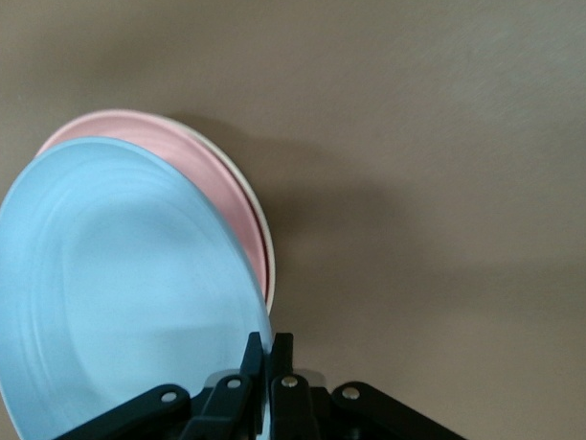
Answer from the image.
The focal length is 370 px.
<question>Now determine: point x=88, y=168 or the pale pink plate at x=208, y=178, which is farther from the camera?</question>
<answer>The pale pink plate at x=208, y=178</answer>
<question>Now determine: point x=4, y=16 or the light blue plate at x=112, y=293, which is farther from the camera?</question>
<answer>Point x=4, y=16</answer>
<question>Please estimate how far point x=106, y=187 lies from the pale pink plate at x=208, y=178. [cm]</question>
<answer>5.7 cm</answer>
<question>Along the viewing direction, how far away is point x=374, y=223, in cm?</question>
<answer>23.5 cm</answer>
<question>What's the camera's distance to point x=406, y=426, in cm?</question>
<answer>9.4 cm</answer>
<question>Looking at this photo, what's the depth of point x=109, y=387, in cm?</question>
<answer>20.9 cm</answer>
